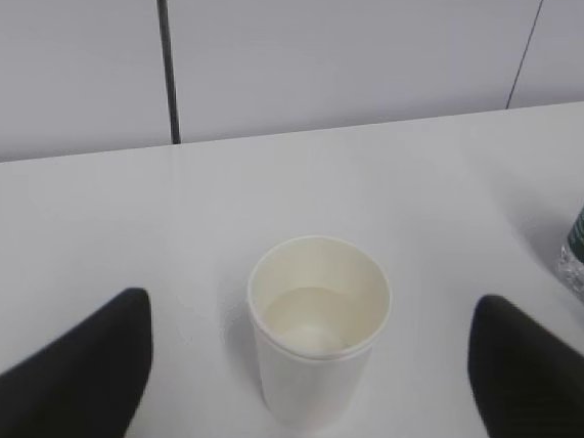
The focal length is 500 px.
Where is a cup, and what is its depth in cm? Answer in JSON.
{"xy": [319, 295], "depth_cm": 29.7}
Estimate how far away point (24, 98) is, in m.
0.418
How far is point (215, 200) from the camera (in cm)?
41.1
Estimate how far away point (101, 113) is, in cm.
44.1
